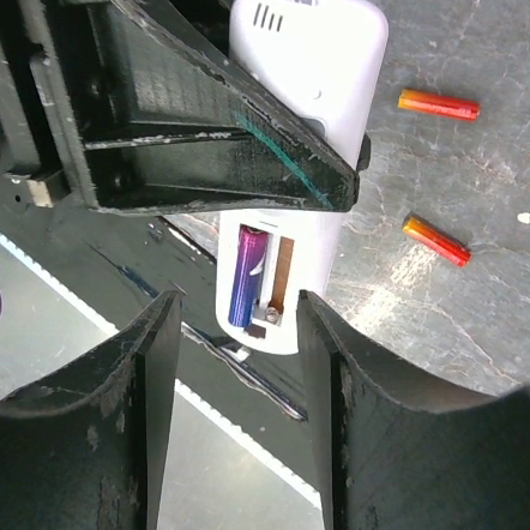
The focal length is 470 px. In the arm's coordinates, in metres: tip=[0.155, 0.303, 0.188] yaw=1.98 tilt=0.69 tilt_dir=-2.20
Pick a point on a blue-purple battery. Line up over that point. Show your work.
Blue-purple battery: pixel (252, 241)
Spot straight below the gripper: (267, 270)
Gap right in the image ≈ -0.003 m
Gap up in the image ≈ 0.012 m
Image right, in the arm's axes = (cos(yaw), sin(yaw)) = (cos(1.98), sin(1.98)) = (-0.398, 0.917)
Image up, in the arm's axes = (-sin(yaw), cos(yaw)) = (-0.917, -0.398)
Move = gap right × image right + gap up × image up = -0.003 × (-0.398, 0.917) + 0.012 × (-0.917, -0.398) = (-0.010, -0.008) m
Target = tip + move = (0.155, 0.303) + (-0.010, -0.008) = (0.145, 0.295) m
Length of the move = √((-0.010)² + (-0.008)²) = 0.013 m
Lined up before the move (within 0.02 m)? 0.013 < 0.02, so yes
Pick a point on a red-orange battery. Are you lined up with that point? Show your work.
Red-orange battery: pixel (417, 101)
Spot straight below the gripper: (267, 270)
Gap right in the image ≈ 0.041 m
Gap up in the image ≈ 0.060 m
Image right, in the arm's axes = (cos(yaw), sin(yaw)) = (cos(1.98), sin(1.98)) = (-0.398, 0.917)
Image up, in the arm's axes = (-sin(yaw), cos(yaw)) = (-0.917, -0.398)
Move = gap right × image right + gap up × image up = 0.041 × (-0.398, 0.917) + 0.060 × (-0.917, -0.398) = (-0.071, 0.014) m
Target = tip + move = (0.155, 0.303) + (-0.071, 0.014) = (0.084, 0.317) m
Length of the move = √((-0.071)² + 0.014²) = 0.072 m
Lined up (within 0.02 m)? 0.072 ≥ 0.02, so no
